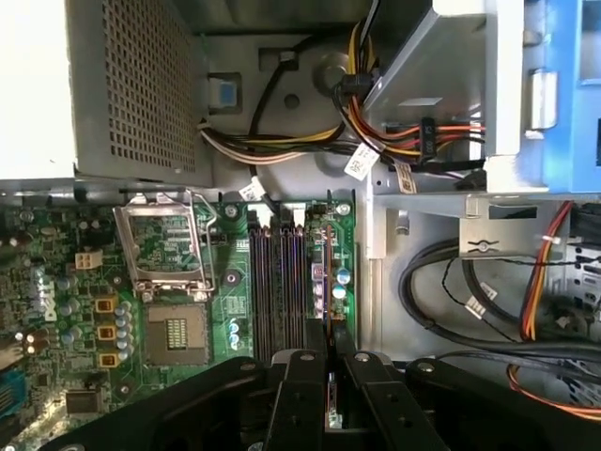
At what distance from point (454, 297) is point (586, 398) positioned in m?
0.106

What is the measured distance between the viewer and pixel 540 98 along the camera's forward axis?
0.291 feet

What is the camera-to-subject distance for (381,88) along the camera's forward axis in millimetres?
158

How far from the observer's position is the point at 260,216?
0.222m

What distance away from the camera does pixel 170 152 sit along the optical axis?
0.168 meters

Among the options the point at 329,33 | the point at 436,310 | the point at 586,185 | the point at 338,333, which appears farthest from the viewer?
the point at 436,310

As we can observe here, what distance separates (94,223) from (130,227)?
0.082 feet

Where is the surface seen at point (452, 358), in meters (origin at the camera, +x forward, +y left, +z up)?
(0.257, -0.105, -0.090)

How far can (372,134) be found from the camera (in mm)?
204

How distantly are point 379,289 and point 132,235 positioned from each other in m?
0.166

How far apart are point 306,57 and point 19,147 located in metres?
0.188

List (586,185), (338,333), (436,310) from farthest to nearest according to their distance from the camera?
(436,310) > (338,333) > (586,185)

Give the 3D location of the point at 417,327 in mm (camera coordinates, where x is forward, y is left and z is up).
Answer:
(262, -82, -69)

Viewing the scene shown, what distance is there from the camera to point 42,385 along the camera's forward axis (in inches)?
9.74

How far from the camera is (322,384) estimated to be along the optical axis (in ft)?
0.320

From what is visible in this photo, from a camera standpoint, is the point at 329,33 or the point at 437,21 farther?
the point at 329,33

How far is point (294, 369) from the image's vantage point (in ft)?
0.356

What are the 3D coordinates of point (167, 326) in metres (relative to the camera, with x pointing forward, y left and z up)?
(0.244, 0.088, -0.064)

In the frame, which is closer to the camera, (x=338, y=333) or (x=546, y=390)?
(x=338, y=333)

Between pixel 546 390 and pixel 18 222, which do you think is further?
pixel 546 390

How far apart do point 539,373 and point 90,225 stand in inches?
12.69

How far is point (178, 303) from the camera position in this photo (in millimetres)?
243

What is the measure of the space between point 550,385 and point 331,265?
18.3cm
